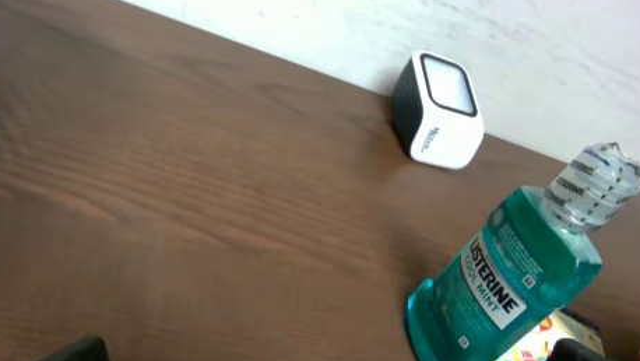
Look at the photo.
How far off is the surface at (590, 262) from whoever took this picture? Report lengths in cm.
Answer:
22.3 cm
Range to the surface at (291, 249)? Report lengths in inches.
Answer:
13.4 in
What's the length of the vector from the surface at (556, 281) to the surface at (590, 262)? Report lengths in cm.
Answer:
1.9 cm
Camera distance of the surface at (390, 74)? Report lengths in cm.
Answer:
62.5 cm
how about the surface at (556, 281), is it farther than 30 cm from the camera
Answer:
no
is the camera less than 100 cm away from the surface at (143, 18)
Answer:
yes
